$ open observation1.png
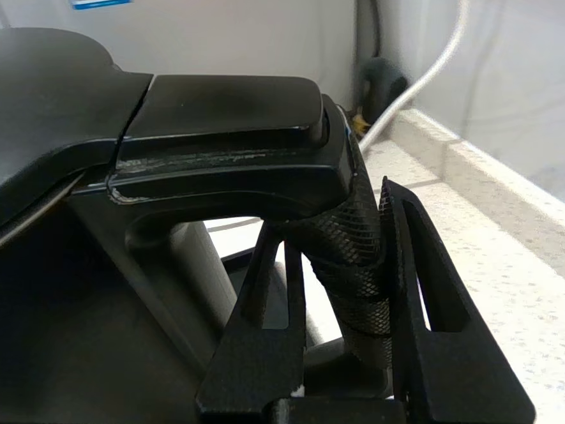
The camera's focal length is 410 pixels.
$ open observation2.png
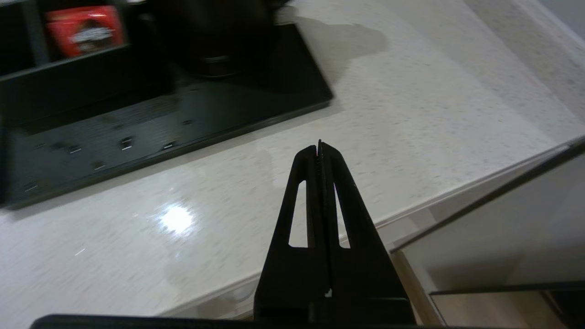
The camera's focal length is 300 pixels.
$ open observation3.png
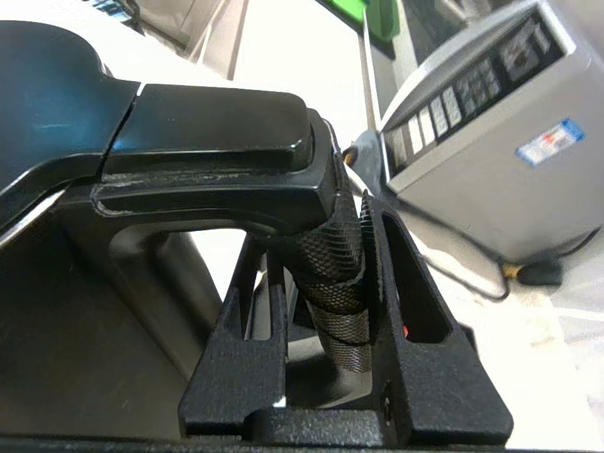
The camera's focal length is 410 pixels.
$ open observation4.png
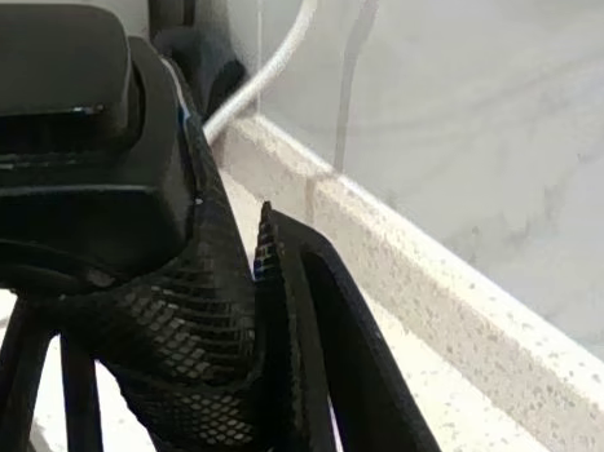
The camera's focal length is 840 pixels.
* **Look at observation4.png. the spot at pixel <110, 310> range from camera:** 10 centimetres
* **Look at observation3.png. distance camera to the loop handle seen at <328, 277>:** 11 centimetres
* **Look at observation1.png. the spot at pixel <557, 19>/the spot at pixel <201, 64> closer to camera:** the spot at pixel <557, 19>
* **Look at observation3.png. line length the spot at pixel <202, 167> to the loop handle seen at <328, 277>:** 4 centimetres
